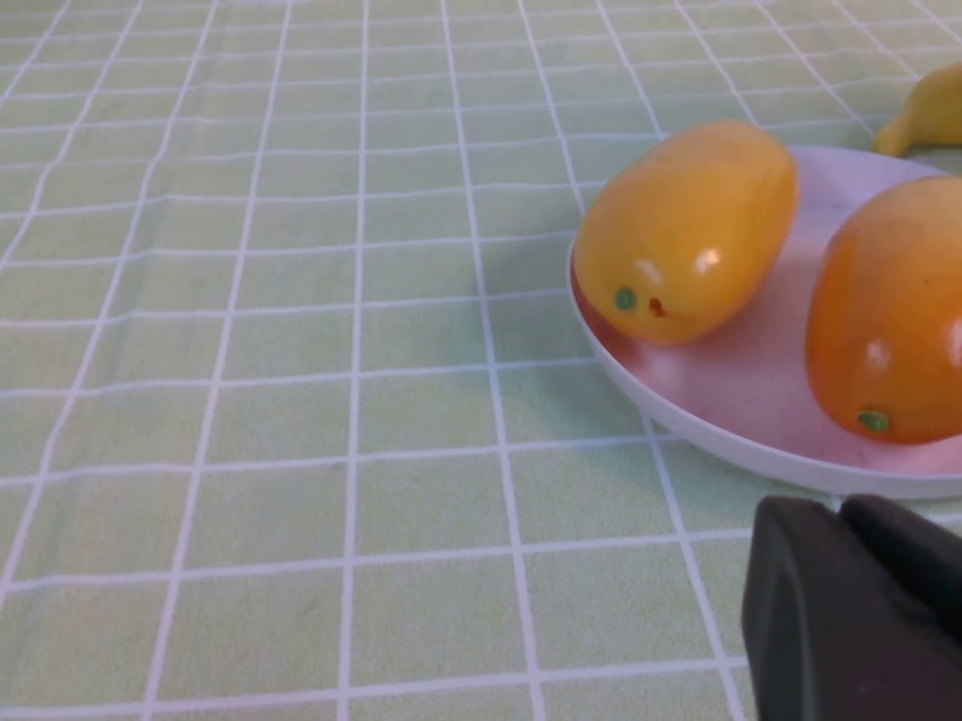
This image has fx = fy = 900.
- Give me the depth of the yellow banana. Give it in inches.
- 16.0 in
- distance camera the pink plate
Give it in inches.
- 11.7 in
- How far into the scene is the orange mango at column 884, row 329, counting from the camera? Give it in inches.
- 9.5 in
